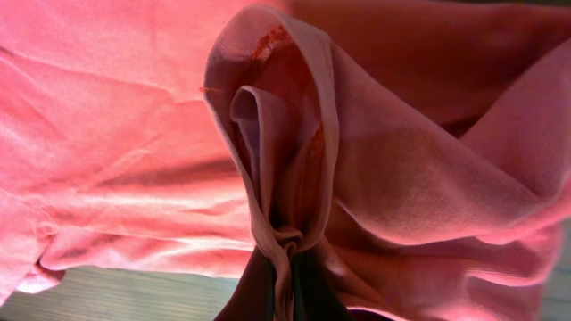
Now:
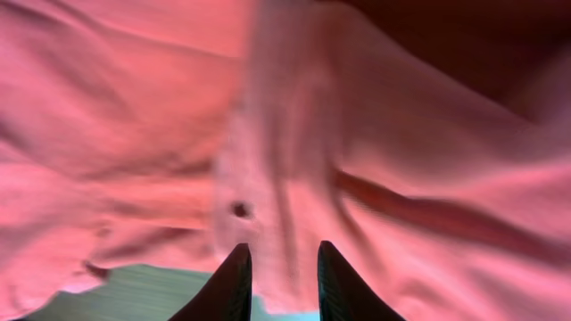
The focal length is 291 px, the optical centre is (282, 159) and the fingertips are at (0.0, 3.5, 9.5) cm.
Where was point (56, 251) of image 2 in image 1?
[7, 256]
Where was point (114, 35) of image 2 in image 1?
[36, 66]
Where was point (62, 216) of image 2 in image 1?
[7, 224]
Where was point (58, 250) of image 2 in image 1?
[8, 254]
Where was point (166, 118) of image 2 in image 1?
[89, 136]
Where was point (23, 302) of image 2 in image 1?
out of view
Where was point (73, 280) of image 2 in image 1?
[28, 281]
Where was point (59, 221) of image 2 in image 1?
[5, 229]
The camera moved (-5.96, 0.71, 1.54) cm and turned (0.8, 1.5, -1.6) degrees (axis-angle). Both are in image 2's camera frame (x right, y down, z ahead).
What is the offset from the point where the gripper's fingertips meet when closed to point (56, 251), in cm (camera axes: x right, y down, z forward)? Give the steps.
Match in image 1: (7, 256)
Lens distortion: small
Without the rotation = (7, 256) rotated by (-0.8, -1.5, 1.6) degrees = (-12, 255)
Parallax in x = -12 − 56 = -68 px
Pixels from centre = -12 − 282 = -294 px
Depth = (focal length × move right − pixels from centre × move ahead) / parallax = (291 × (-5.96) − (-294) × 1.54) / (-68) = (-1734.36 − (-452.76)) / (-68) = -1281.6 / (-68) = 18.8 cm
Right of the camera ≈ -14.8 cm
Down from the camera ≈ 6.1 cm
Offset = (right, down, depth) − fingertips = (-14.8, 6.1, 18.8) − (0.0, 3.5, 9.5) = (-14.8, 2.6, 9.3) cm
If I closed now, would that point be between the fingertips? no
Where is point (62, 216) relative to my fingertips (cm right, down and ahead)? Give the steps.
Match in image 1: (7, 224)
Lens distortion: small
Without the rotation = (7, 224) rotated by (-0.8, -1.5, 1.6) degrees = (-11, 222)
Parallax in x = -11 − 62 = -73 px
Pixels from centre = -11 − 282 = -293 px
Depth = (focal length × move right − pixels from centre × move ahead) / parallax = (291 × (-5.96) − (-293) × 1.54) / (-73) = (-1734.36 − (-451.22)) / (-73) = -1283.14 / (-73) = 17.6 cm
Right of the camera ≈ -13.6 cm
Down from the camera ≈ 3.5 cm
Offset = (right, down, depth) − fingertips = (-13.6, 3.5, 17.6) − (0.0, 3.5, 9.5) = (-13.6, 0.0, 8.1) cm
If I closed now, would that point be between the fingertips? no
